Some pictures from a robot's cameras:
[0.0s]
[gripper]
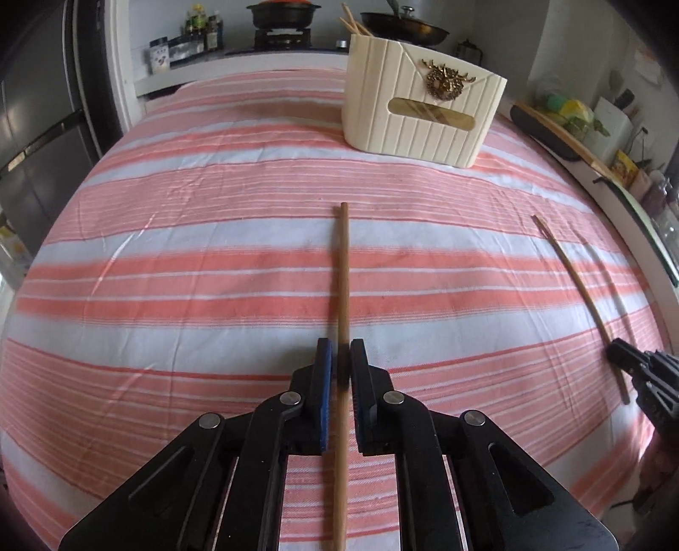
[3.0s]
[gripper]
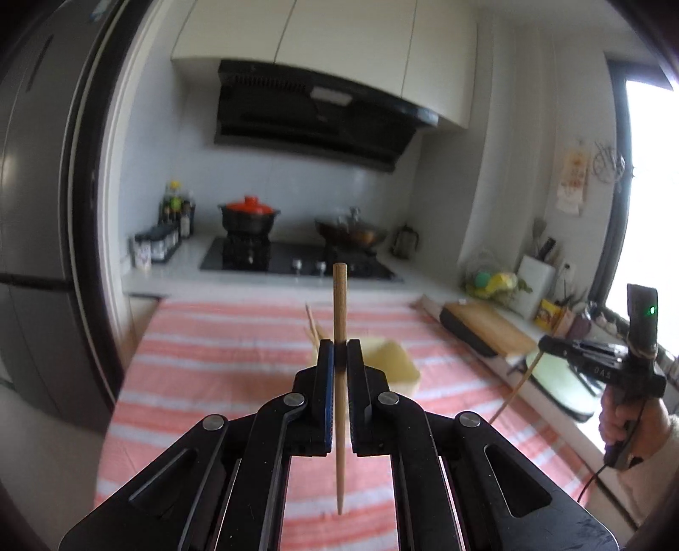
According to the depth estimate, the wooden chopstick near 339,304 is 13.9 centimeters from the camera.
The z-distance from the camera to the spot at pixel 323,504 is 25.7 centimeters.
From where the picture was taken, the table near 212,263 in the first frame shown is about 14.8 centimeters away.
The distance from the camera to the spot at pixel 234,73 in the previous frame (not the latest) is 45.6 centimeters.
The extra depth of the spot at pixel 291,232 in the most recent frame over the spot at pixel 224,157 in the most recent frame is 24.1 centimeters.
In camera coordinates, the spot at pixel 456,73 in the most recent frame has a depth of 81.5 centimeters.
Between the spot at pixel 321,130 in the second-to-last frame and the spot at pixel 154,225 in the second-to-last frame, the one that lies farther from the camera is the spot at pixel 321,130 in the second-to-last frame.
